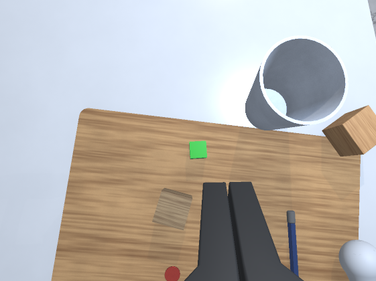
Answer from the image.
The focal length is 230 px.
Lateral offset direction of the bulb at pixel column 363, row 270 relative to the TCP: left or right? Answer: right
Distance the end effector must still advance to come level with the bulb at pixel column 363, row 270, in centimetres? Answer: 6.6 centimetres
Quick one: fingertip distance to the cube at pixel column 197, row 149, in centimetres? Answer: 18.7 centimetres
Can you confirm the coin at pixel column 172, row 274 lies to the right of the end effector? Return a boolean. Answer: false
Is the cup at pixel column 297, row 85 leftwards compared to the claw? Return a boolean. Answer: false
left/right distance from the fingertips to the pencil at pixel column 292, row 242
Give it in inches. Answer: 3.9 inches right
